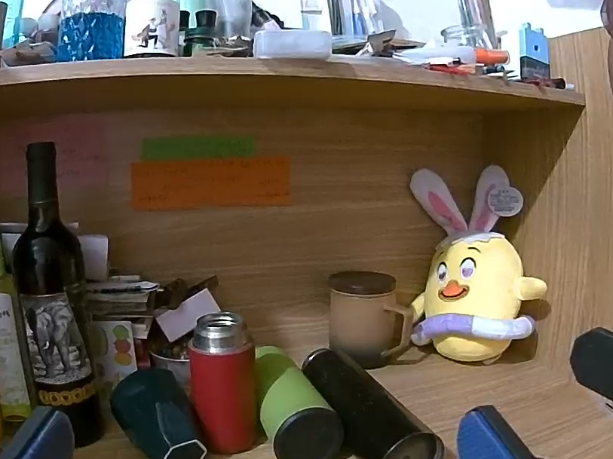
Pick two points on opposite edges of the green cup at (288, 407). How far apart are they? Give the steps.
Physical span ≈ 5.8 cm
Opposite edges: (260, 420), (319, 394)
Apparent span = sqrt((319 - 260)^2 + (420 - 394)^2) = 64 px
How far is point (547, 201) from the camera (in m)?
0.535
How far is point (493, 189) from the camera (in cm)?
61.2
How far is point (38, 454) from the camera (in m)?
0.087
